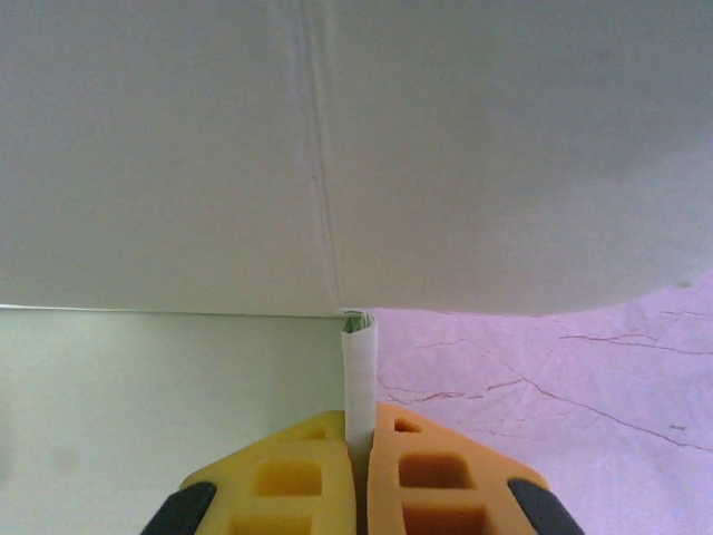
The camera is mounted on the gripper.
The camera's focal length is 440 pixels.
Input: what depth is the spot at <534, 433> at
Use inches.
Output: 4.6 in
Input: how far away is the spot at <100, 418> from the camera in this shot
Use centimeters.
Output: 12.2 cm
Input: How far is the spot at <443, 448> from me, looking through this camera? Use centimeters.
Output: 7.1 cm
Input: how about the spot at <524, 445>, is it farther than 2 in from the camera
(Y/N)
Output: Y
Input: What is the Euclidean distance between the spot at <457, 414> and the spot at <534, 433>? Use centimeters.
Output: 2.1 cm
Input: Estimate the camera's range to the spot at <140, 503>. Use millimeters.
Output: 119 mm
